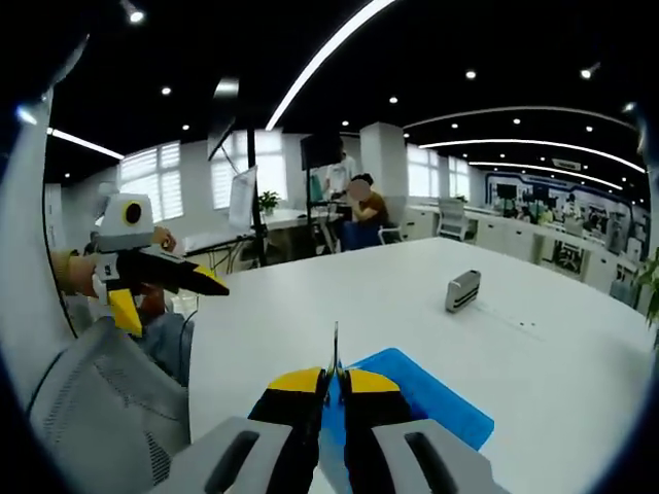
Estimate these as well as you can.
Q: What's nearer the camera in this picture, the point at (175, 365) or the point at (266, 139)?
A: point at (175, 365)
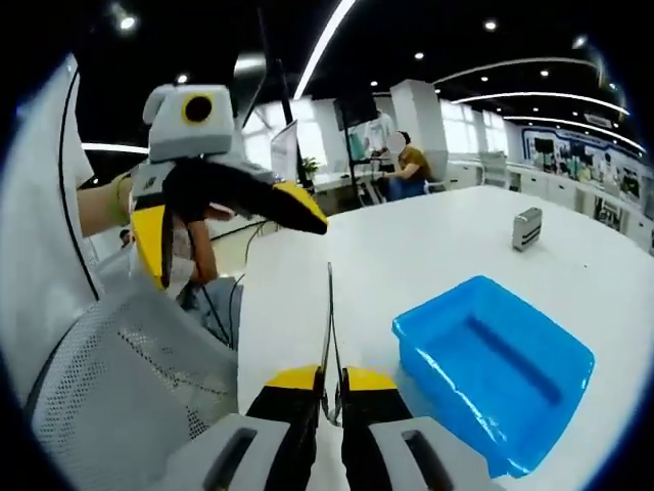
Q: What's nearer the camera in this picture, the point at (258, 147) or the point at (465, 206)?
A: point at (465, 206)
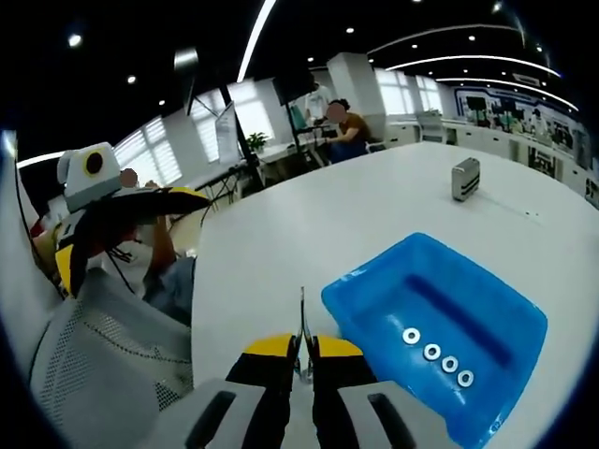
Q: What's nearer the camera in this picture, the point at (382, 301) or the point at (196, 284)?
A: point at (382, 301)
